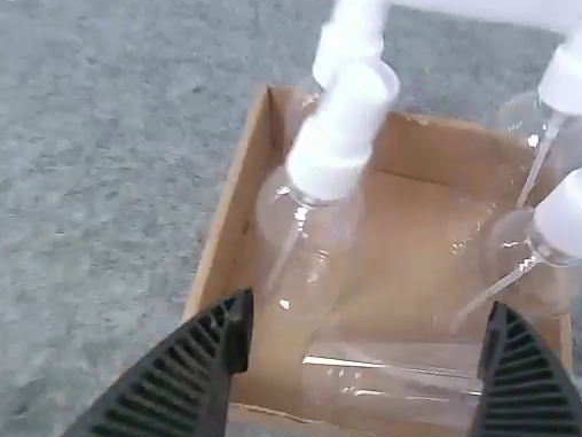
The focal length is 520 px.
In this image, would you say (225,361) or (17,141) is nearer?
(225,361)

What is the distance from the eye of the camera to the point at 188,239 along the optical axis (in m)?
0.327

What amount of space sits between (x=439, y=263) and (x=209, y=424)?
0.867 feet

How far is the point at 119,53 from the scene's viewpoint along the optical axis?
0.404m

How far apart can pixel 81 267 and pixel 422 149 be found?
22.9 cm

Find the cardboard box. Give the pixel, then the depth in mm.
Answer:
(237, 192), 306 mm

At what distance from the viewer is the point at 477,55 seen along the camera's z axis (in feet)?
1.493

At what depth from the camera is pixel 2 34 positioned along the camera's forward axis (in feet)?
1.355

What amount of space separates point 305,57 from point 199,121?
0.108m

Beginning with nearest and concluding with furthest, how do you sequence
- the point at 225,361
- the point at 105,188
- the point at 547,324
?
the point at 225,361
the point at 547,324
the point at 105,188

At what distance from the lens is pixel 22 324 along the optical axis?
298mm

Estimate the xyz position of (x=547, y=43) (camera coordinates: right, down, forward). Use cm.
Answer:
(23.7, -16.2, 47.1)

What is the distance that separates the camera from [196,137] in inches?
14.38

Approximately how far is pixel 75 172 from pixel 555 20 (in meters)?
0.435

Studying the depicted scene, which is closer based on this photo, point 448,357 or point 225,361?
point 225,361

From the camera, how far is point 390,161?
366 millimetres

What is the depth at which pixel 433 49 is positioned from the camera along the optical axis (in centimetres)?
45.3

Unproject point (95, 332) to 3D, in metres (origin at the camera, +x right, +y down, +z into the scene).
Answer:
(-0.109, 0.064, 0.295)
